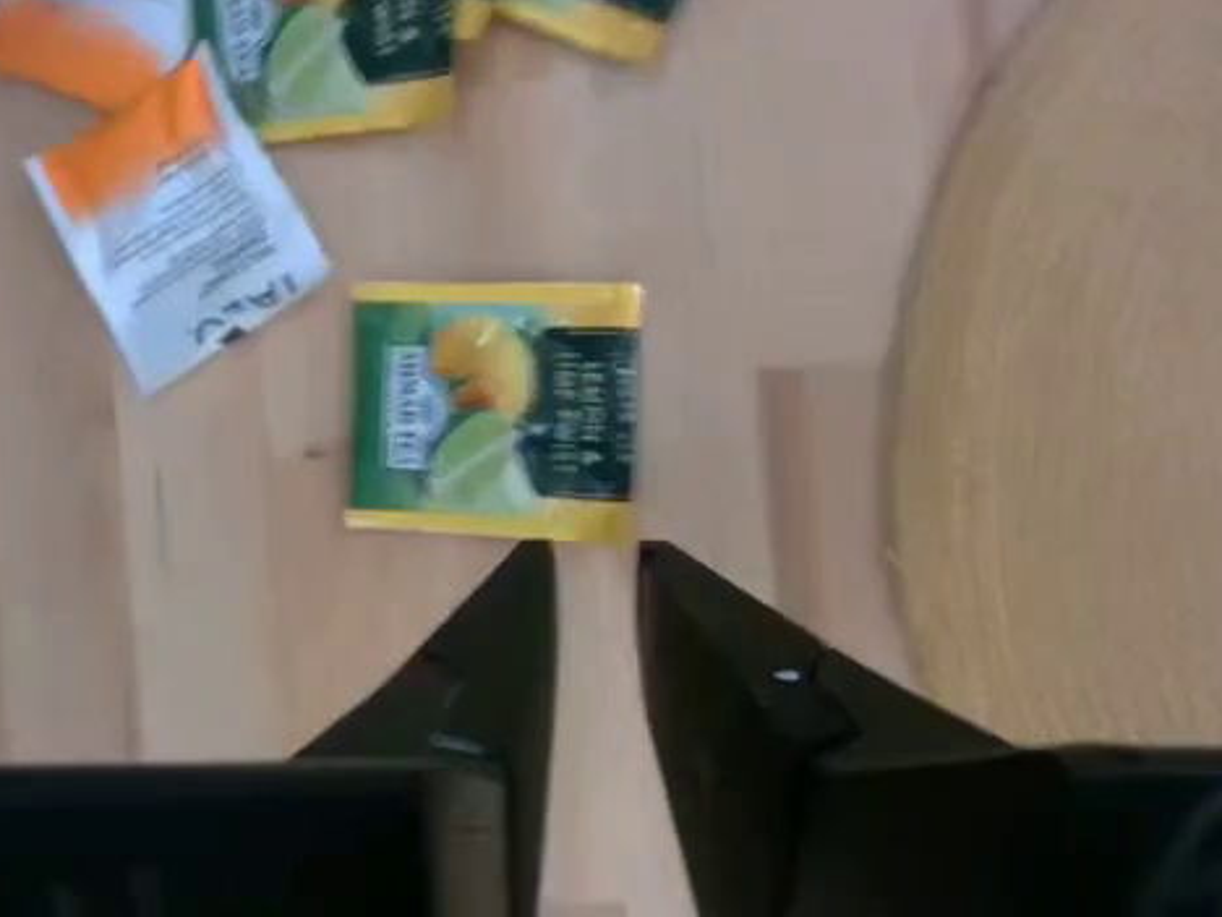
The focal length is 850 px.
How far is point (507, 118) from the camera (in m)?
0.22
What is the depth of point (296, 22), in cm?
22.7
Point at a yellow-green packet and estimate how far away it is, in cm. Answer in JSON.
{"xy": [494, 364], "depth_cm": 21.9}
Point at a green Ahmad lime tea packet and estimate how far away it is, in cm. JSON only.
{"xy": [604, 14], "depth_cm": 21.5}
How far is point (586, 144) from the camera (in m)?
0.22
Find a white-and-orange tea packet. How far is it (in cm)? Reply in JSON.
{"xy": [171, 202], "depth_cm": 23.5}
